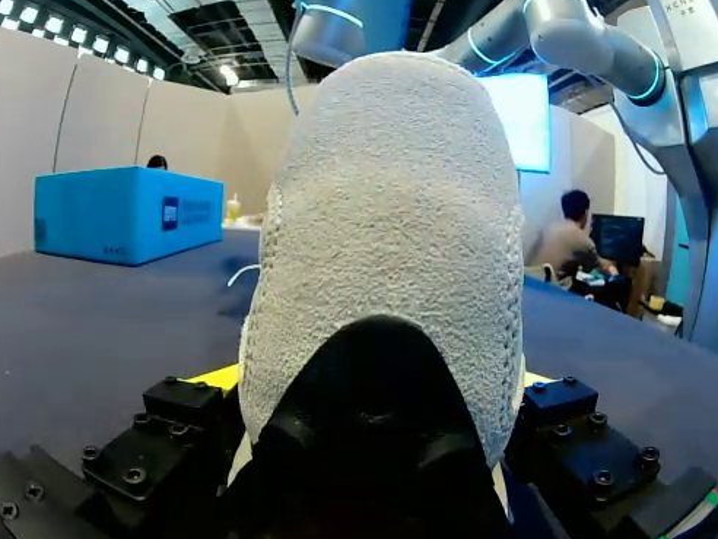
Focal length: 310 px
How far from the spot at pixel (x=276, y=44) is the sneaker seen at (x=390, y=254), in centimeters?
604.0 centimeters

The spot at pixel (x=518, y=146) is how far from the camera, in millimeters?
1543 millimeters

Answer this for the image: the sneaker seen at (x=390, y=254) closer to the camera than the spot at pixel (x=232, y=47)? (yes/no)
yes

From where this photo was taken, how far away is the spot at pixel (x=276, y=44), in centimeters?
432.5 centimeters

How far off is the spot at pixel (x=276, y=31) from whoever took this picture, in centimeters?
396.3 centimeters

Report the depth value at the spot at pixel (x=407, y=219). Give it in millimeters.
60 millimeters

